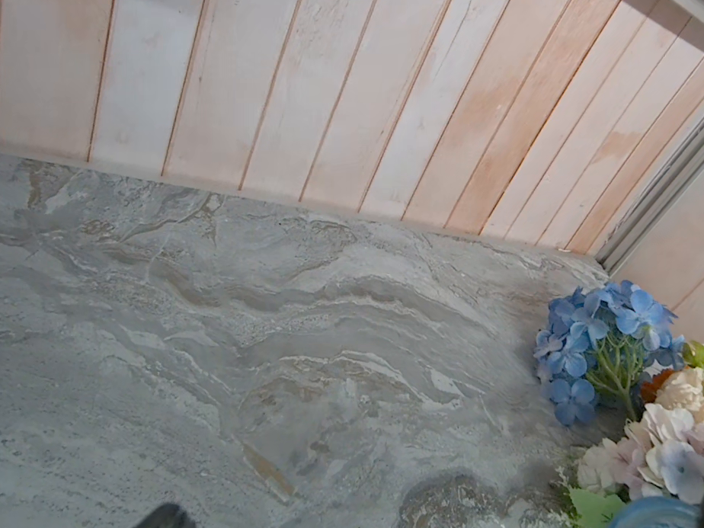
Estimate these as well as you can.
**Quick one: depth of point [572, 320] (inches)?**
20.4 in

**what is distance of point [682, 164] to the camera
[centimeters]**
73.2 cm

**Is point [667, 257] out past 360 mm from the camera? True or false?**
true

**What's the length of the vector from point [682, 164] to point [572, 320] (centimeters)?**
41.5 cm

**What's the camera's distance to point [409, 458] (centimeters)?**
41.7 cm

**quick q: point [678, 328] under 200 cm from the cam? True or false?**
true

